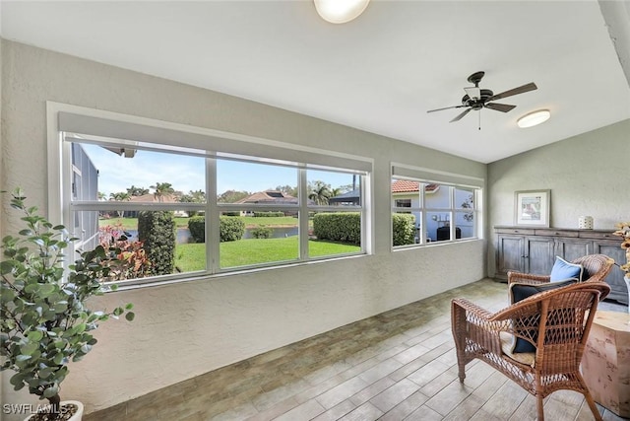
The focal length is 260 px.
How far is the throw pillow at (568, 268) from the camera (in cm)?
208.2
